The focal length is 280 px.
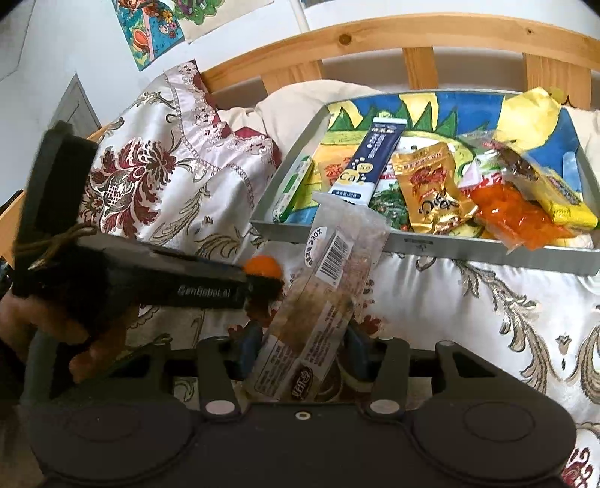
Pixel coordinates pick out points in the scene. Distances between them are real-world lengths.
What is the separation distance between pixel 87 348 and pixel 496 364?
256 mm

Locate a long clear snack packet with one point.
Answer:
(330,285)

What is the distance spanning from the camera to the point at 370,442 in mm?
45

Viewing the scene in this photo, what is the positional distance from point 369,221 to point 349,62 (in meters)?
0.363

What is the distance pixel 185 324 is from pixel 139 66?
0.809 m

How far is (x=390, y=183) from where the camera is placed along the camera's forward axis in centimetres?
25.5

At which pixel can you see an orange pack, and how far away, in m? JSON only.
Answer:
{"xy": [514, 214], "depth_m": 0.170}

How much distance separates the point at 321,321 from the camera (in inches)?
5.18

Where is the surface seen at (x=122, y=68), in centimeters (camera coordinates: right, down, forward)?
(-58.2, -61.6, 60.2)

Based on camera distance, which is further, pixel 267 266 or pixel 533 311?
pixel 267 266

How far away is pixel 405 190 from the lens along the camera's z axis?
240mm

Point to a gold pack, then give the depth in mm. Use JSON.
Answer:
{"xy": [431, 187], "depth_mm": 225}

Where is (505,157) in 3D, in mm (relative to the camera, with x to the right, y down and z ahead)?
(184, -93, 193)

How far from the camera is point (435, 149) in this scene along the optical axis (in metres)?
0.240

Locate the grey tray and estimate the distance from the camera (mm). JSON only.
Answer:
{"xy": [412, 246], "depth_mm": 217}

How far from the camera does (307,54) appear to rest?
0.372 meters

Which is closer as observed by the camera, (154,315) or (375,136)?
(154,315)

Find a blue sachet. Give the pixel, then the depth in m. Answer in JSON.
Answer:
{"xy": [369, 165], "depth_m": 0.264}

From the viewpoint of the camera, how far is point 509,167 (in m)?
0.186

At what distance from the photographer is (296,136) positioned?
38.5cm

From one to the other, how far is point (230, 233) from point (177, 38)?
1.880ft

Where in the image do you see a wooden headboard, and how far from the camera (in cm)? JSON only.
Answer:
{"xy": [375, 38], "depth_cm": 30.6}

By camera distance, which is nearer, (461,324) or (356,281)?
(356,281)
